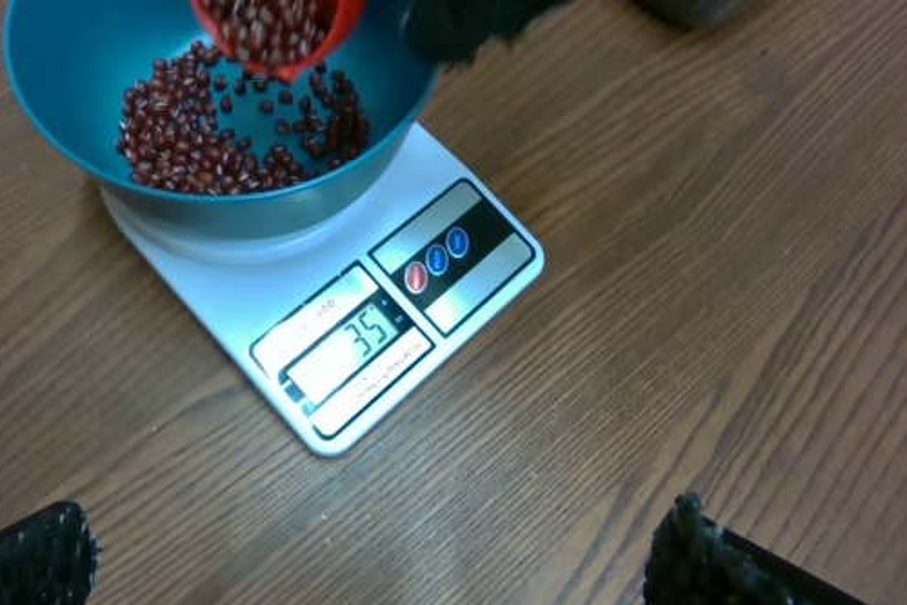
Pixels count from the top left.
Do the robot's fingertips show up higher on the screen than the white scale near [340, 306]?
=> No.
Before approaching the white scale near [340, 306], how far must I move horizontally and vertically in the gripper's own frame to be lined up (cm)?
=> 1.9 centimeters to the left / 3.9 centimeters down.
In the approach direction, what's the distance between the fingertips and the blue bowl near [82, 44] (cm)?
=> 21.5 centimeters.
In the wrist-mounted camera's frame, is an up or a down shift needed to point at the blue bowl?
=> Up.
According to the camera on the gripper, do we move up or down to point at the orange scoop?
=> Up.
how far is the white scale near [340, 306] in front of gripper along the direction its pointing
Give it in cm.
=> 18.1 centimeters.
